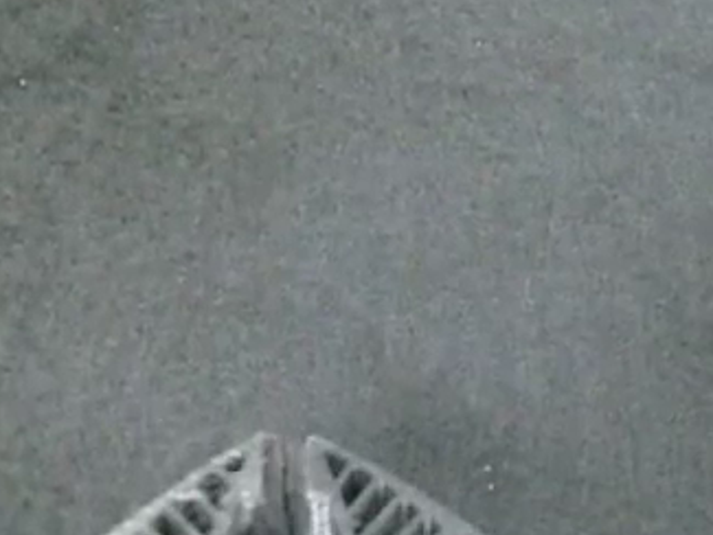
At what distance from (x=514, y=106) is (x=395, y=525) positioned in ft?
0.367

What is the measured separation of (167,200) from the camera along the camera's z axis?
183 millimetres

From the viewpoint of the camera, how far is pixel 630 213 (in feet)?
0.648

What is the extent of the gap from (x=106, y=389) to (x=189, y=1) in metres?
0.080

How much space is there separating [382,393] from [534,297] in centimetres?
3.6

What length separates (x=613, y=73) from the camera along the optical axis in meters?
0.211

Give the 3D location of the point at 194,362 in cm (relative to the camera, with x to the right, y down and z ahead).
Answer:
(-2.8, 1.6, 17.1)

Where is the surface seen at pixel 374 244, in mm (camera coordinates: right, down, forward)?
(3, -4, 186)

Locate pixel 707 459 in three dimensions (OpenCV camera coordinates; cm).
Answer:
(6.5, 3.6, 17.9)

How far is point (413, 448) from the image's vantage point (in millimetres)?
171

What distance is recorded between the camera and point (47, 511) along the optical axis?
0.157 metres

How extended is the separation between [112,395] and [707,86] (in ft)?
0.456

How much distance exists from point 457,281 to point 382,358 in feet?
0.071

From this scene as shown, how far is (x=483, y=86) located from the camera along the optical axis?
0.670ft

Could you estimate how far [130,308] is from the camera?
173 mm

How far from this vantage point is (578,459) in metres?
0.175

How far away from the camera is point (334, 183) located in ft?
0.622

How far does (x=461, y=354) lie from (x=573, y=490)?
3.2 cm
